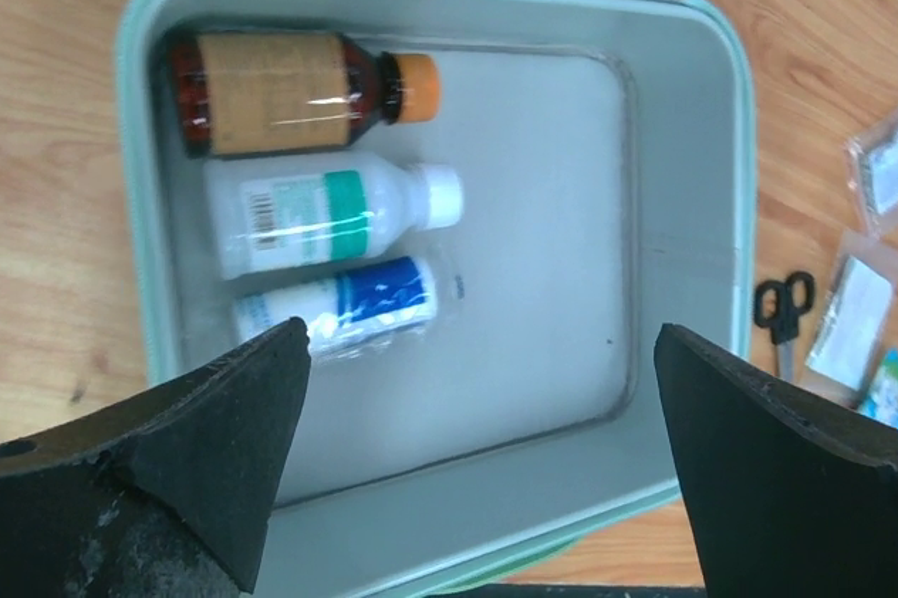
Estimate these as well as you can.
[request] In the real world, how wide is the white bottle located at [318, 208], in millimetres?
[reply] Best guess: 41 mm.
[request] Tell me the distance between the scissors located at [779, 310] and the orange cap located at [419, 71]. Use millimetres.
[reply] It comes to 310 mm.
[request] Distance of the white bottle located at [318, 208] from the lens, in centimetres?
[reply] Looks like 23 cm.
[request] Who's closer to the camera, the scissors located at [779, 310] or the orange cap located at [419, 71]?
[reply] The orange cap is the nearer one.
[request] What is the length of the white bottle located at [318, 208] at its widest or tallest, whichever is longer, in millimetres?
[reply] 100 mm, roughly.
